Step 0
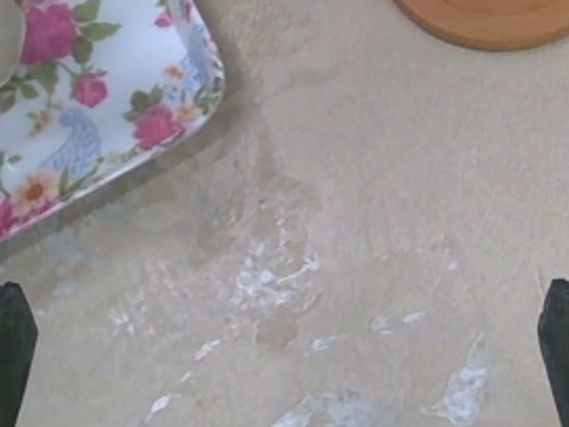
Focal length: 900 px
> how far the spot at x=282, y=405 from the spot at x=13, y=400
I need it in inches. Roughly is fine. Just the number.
6
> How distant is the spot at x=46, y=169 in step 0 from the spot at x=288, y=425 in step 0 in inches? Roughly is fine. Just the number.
5
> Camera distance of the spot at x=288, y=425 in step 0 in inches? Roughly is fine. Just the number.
11
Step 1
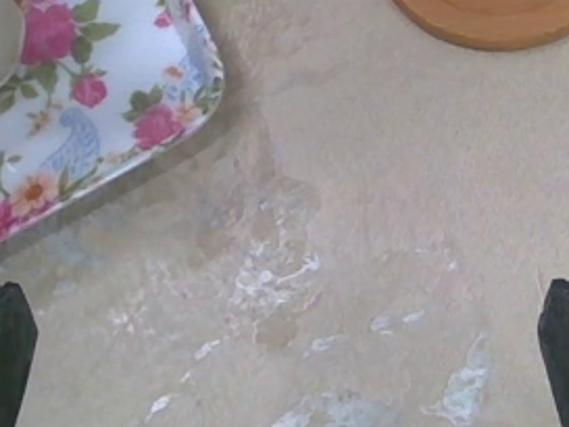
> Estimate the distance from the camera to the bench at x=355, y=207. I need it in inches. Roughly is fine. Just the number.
12
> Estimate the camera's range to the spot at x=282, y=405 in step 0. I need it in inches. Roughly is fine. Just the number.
11
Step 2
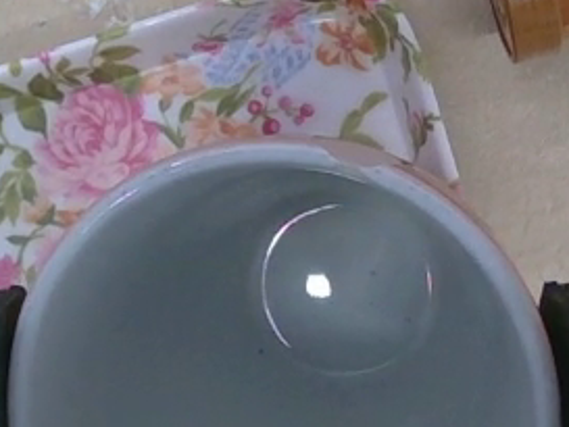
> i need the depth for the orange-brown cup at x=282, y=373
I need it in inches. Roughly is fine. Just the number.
8
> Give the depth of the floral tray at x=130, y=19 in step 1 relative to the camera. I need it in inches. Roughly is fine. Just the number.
13
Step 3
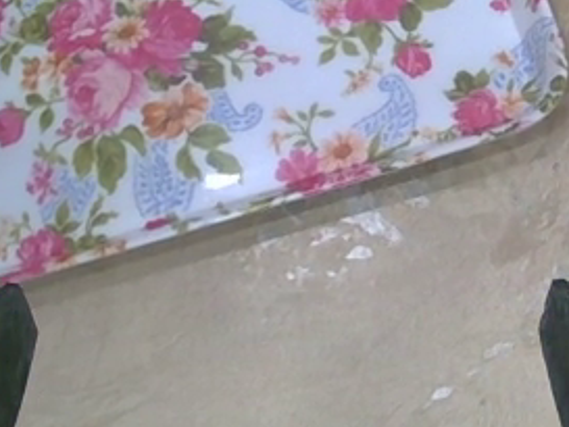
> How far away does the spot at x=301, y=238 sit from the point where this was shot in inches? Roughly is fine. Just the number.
12
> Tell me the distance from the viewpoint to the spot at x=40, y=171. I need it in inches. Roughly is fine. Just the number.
13
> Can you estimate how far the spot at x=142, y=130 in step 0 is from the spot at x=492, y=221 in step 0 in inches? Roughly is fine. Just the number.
5
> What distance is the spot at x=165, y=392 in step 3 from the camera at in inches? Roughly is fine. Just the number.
12
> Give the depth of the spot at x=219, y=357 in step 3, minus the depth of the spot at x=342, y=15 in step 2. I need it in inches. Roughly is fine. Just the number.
3
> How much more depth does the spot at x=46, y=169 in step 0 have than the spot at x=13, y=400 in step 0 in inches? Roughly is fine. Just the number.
7
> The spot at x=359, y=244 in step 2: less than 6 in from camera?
No.
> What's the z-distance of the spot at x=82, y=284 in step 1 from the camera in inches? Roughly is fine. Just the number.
12
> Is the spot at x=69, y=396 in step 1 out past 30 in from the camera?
No.
